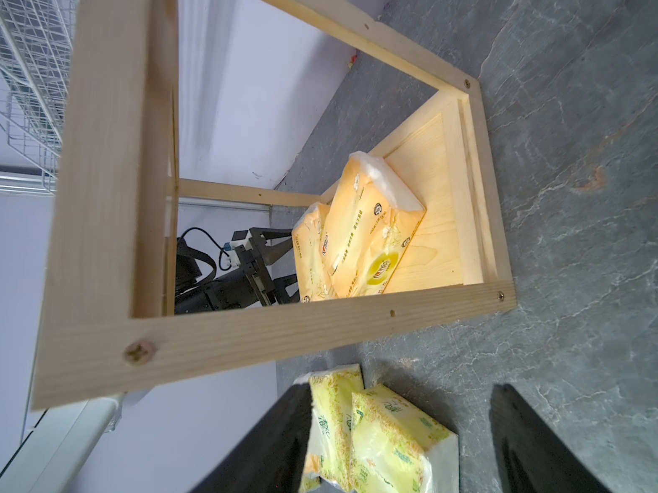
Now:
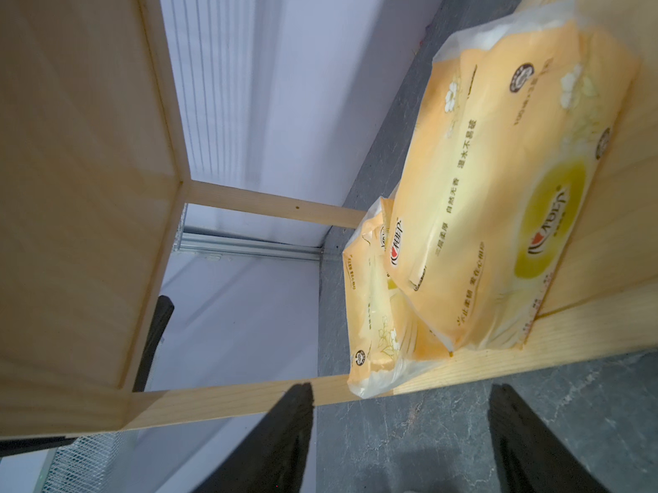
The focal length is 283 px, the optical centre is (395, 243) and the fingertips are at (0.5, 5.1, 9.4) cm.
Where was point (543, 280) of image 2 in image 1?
[382, 284]
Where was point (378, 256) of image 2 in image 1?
[316, 239]
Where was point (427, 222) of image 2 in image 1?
[340, 245]
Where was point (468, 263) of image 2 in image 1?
[352, 274]
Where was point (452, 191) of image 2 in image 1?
[350, 238]
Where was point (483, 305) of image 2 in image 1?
[356, 292]
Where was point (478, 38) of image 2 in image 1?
[368, 167]
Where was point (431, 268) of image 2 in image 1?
[339, 268]
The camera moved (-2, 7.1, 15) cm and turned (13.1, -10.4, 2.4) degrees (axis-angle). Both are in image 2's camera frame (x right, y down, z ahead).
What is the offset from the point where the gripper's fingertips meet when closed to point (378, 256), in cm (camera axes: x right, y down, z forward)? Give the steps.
In image 1: (316, 239)
Lens distortion: small
Without the rotation = (316, 239) rotated by (-13.1, 10.4, -2.4) degrees = (369, 306)
Disparity in y = 306 - 256 = 50 px
Pixels from centre = 306 - 243 = 63 px
Depth = (focal length * move down - pixels from centre * move ahead) / disparity = (283 * 7.1 - 63 * 15) / 50 = (2009.3 - 945) / 50 = 1064.3 / 50 = 21.3 cm
Right of the camera = (x - centre x) * depth / focal length = (378 - 395) * 21.3 / 283 = -1.3 cm
Down from the camera = (y - centre y) * depth / focal length = (256 - 243) * 21.3 / 283 = 1.0 cm
From the fingertips = (right, down, depth) - fingertips = (-1.3, 1.0, 21.3) - (0.5, 5.1, 9.4) = (-1.8, -4.1, 11.9) cm
Between the fingers? no
